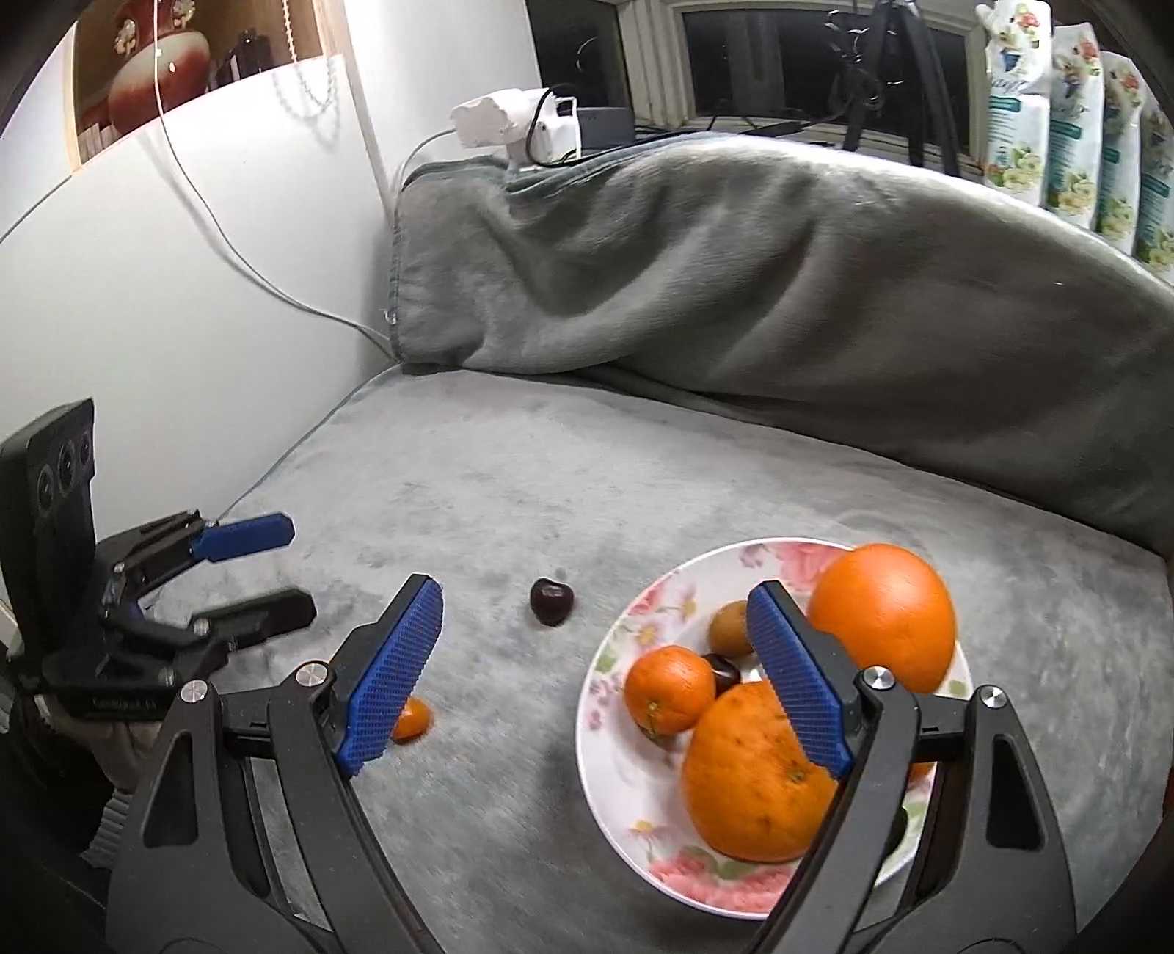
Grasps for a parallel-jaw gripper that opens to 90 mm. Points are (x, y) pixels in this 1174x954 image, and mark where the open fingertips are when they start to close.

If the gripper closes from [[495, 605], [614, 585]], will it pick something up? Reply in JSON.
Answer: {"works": true}

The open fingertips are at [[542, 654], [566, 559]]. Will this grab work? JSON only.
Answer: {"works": true}

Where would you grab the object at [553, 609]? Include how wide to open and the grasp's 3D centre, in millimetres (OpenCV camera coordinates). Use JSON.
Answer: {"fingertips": [[516, 619], [591, 587]], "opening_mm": 45, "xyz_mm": [-20, 75, 235]}

